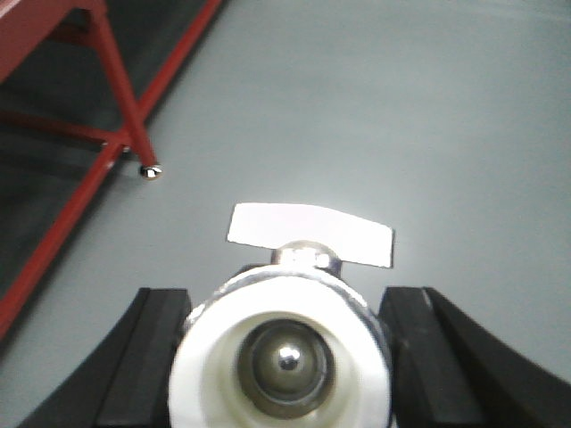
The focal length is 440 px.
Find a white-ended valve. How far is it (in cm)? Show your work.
Position in the image: (284, 349)
Edges: (190, 315), (376, 317)
Size in the image = √((376 − 190)² + (317 − 315)²) = 186 px
Actual size ≈ 4.4 cm
Distance = focal length × actual size / size in the image = 440 × 4.4 / 186 = 10.4 cm
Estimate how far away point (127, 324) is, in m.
0.103
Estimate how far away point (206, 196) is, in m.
1.501
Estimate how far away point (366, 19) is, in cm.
198.7
